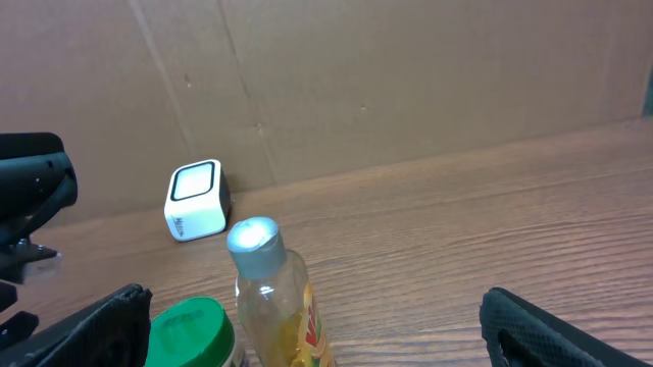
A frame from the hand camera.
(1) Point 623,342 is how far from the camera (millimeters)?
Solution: About 247mm.
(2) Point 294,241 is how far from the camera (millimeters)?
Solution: About 468mm.
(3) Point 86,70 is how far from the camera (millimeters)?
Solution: About 590mm.
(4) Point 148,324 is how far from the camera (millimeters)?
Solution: About 95mm.
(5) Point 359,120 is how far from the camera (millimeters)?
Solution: About 596mm.
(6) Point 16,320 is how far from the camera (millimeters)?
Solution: About 284mm.
